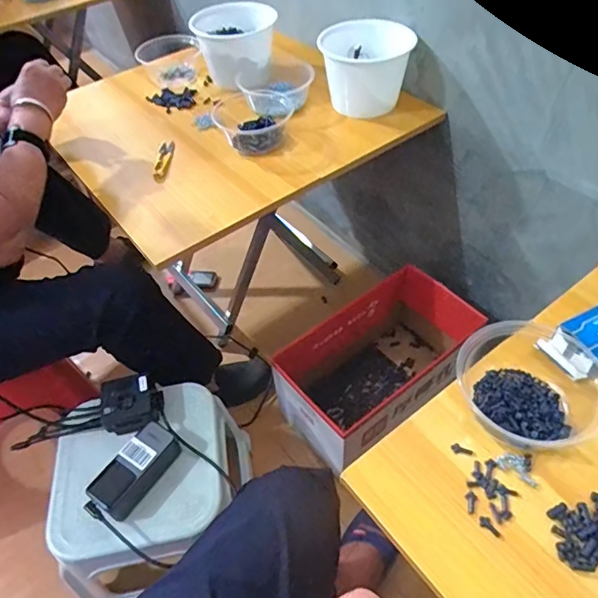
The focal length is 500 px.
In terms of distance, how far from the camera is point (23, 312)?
772 millimetres

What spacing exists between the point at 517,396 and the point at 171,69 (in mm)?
984

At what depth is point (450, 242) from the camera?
1.091m

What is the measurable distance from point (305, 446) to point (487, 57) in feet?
2.609

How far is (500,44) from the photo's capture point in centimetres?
77.9

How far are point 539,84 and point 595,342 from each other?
430 mm

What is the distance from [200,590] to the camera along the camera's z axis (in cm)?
41.4

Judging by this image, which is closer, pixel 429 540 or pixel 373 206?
pixel 429 540

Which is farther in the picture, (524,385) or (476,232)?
(476,232)

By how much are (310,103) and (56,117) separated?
46.0 centimetres

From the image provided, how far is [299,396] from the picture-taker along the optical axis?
94.9cm

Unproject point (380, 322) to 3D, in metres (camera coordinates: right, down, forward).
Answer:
(0.186, 0.054, 1.135)

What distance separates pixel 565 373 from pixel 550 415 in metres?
0.058

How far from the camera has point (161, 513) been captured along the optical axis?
28.26 inches

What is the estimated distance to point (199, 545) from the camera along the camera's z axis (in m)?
0.471

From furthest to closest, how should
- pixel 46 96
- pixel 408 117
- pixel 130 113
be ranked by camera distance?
pixel 130 113
pixel 408 117
pixel 46 96

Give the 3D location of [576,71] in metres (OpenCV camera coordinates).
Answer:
(0.387, -0.318, 0.698)

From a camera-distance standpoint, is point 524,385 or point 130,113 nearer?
point 524,385

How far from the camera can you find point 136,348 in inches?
34.24

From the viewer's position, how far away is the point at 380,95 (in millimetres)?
921

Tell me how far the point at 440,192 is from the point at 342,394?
1.588 ft

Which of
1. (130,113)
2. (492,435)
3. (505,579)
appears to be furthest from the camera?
(130,113)

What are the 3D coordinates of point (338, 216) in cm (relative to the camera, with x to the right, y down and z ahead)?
(11.3, -23.2, 140.7)
